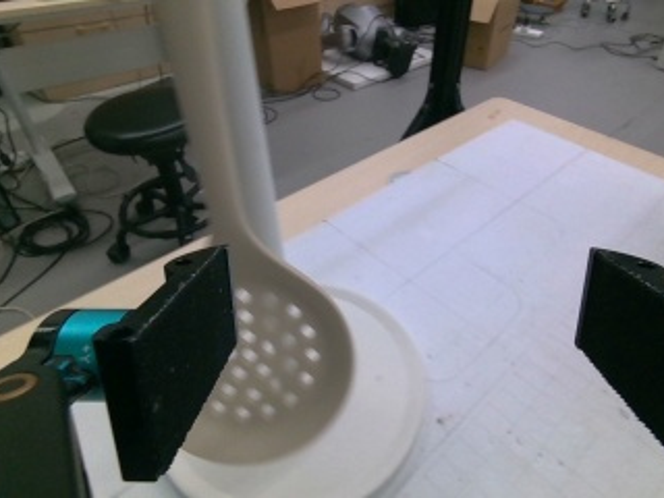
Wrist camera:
Is it point x=372, y=303 or the spoon at x=270, y=360 that's farther from the camera?
=> point x=372, y=303
depth from camera for point x=544, y=185
Report lengths in centimetres.
=> roughly 56.8 centimeters
Please report the distance between the lens and point x=160, y=102. Report lengths in centimetres.
=> roughly 120.2 centimeters
Which object lies further away from the lens, point x=380, y=98 or point x=422, y=154?
=> point x=380, y=98
When you look at this photo, can you tell me which of the two, point x=428, y=436 or point x=102, y=121, is positioned farther away from the camera that took it?
=> point x=102, y=121
